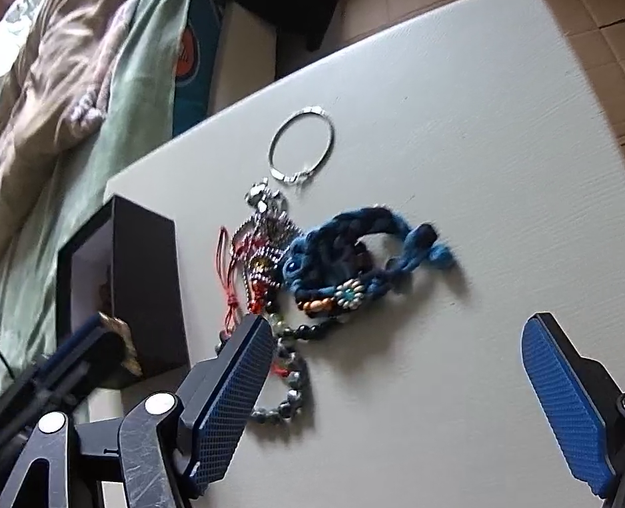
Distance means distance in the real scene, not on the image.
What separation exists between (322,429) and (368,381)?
0.04 meters

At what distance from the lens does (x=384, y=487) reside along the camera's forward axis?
0.17 meters

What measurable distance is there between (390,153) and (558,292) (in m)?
0.12

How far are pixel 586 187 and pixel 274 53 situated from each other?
85.1 cm

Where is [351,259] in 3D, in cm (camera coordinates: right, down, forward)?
(2.0, 0.3, 20.7)

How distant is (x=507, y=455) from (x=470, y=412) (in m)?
0.03

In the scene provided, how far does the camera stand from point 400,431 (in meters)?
0.18

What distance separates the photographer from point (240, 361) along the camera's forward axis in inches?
3.91

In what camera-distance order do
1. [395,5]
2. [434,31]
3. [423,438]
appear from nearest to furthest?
1. [423,438]
2. [434,31]
3. [395,5]

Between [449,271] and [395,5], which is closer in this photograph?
[449,271]

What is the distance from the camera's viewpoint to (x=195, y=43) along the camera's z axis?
65.0 cm

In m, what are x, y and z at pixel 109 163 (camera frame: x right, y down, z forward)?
(-0.252, -0.101, 0.449)

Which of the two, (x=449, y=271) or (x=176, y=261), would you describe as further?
(x=176, y=261)

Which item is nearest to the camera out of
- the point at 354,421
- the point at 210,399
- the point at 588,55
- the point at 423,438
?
the point at 210,399

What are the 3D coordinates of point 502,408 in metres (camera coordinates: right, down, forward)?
(0.077, 0.068, 0.153)

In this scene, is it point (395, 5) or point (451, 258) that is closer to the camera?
point (451, 258)

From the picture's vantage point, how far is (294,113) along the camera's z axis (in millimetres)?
270

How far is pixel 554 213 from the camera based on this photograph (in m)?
0.16

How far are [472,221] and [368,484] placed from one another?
0.14m

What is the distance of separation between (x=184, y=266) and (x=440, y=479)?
0.728ft

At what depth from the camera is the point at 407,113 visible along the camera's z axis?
0.22 meters

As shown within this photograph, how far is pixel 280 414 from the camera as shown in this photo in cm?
21.2

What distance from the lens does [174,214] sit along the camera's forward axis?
1.047 ft
